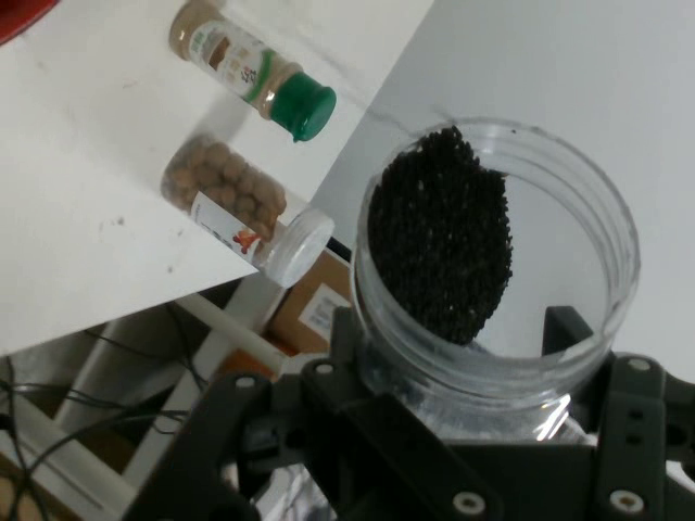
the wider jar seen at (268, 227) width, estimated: 5.9 centimeters
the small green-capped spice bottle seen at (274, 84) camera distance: 37.6 centimeters
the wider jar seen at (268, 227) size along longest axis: 12.9 centimeters
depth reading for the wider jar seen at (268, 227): 47.4 centimeters
